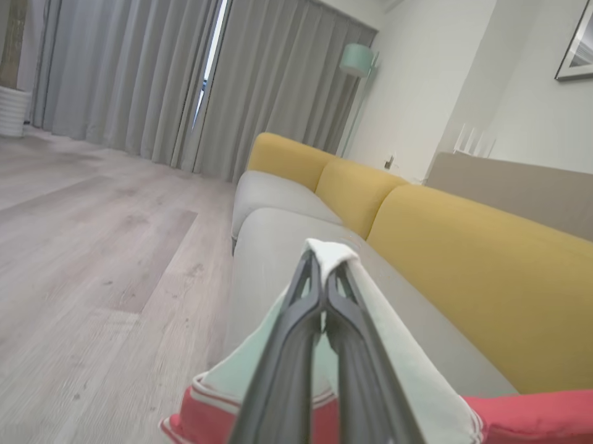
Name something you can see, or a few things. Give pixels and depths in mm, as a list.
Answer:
- teal lamp [356,57]: 2763 mm

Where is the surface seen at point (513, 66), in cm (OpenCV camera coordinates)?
(121.7, -88.1, 160.5)

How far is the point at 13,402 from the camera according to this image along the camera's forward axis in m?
0.592

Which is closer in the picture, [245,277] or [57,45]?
[245,277]

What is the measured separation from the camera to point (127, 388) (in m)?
0.705

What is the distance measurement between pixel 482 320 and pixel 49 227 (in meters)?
1.635

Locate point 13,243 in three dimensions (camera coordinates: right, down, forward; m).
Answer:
(-1.019, 0.077, 1.118)

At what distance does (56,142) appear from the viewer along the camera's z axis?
274.1cm

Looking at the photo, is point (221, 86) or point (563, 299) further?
point (221, 86)

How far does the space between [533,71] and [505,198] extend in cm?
87.4

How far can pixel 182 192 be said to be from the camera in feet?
8.104

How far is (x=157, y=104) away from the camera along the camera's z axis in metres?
3.125

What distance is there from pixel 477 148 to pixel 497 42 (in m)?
0.578

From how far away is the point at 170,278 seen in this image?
1217 mm

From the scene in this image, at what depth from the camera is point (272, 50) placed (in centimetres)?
316.3

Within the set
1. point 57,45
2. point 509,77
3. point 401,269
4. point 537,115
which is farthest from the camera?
point 57,45

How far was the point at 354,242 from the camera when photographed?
3.982 feet

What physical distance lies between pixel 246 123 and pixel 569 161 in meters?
2.843
